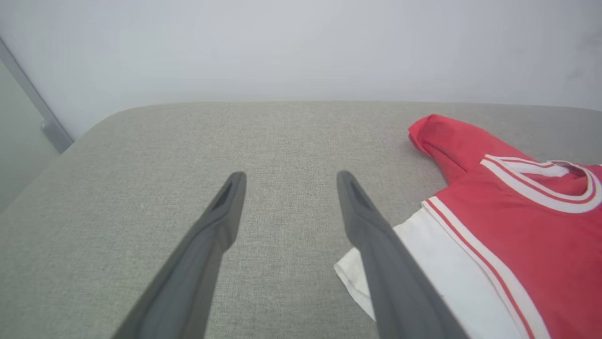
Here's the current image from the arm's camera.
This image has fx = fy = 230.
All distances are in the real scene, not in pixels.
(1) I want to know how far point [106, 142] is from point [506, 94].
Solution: The distance is about 91.7 cm.
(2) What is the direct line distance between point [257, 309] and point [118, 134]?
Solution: My estimate is 35.6 cm.
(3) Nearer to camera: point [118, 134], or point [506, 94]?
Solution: Going with point [118, 134].
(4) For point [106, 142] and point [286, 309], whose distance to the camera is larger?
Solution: It would be point [106, 142].
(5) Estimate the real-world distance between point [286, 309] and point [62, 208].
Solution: Estimated: 27.8 cm.
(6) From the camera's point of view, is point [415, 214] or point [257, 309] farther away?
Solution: It's point [415, 214].
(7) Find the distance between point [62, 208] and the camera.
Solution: It's 25.1 cm away.
